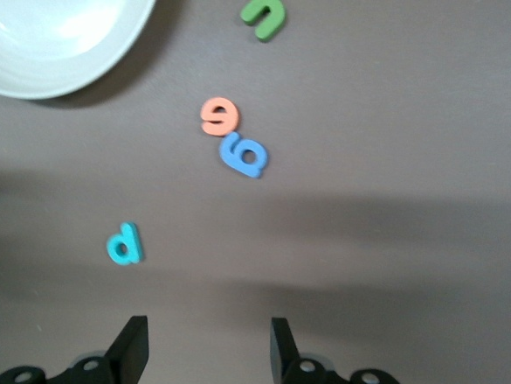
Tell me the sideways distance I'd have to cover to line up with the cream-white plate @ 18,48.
14.7 centimeters left or so.
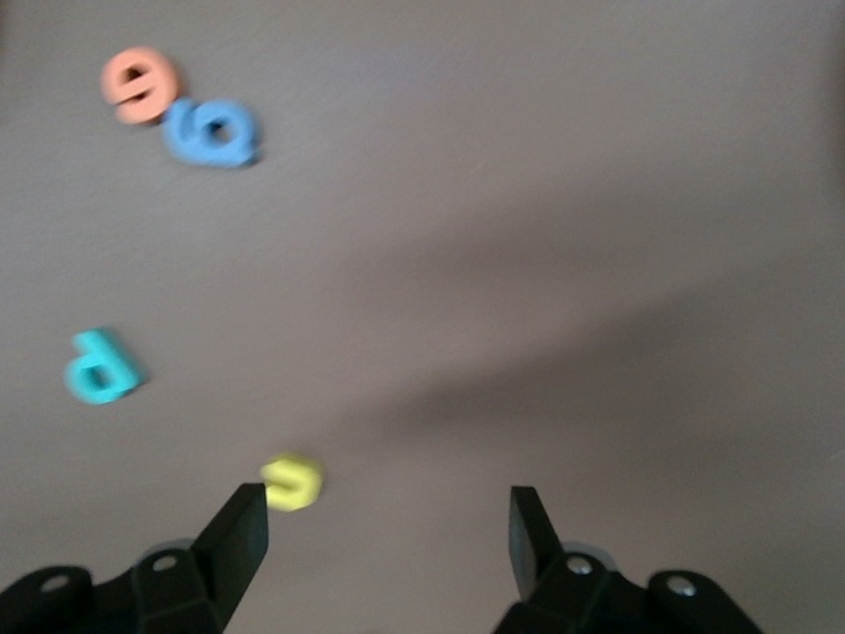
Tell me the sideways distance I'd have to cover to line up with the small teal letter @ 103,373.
13.6 centimeters left or so.
